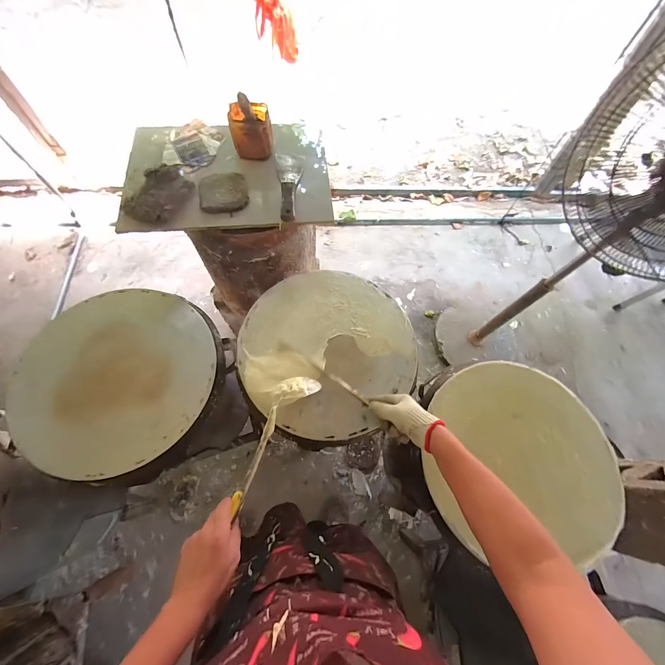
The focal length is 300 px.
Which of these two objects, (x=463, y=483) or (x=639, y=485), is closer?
(x=463, y=483)

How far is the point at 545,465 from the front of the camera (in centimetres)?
58.2

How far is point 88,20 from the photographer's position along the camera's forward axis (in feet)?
5.205

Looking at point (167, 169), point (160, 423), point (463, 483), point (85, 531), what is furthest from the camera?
point (85, 531)

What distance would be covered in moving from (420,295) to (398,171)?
1.144 meters

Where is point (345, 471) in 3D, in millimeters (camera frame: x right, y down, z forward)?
(56, 610, 1300)

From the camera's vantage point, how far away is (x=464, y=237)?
188.5 centimetres

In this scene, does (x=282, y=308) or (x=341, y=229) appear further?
(x=341, y=229)

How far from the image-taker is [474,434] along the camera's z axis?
601mm

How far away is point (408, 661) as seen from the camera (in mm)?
222

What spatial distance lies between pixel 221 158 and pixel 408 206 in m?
1.574

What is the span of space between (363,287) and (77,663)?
49.19 inches

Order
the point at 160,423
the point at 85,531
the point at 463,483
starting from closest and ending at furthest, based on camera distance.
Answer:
the point at 463,483 < the point at 160,423 < the point at 85,531

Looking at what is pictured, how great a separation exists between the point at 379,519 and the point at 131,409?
107.2cm

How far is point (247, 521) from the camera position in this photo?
1.204m

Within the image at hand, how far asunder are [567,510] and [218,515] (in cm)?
61.5

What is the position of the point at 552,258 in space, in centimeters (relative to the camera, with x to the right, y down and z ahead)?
(136.7, -45.8, 184.3)

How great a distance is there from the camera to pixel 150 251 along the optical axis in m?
1.668

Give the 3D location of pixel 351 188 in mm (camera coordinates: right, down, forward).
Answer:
(135, -1041, 2141)

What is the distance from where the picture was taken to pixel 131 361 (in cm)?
61.6

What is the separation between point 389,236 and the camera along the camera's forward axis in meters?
1.871

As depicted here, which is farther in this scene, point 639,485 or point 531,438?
point 639,485

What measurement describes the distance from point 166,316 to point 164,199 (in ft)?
0.906
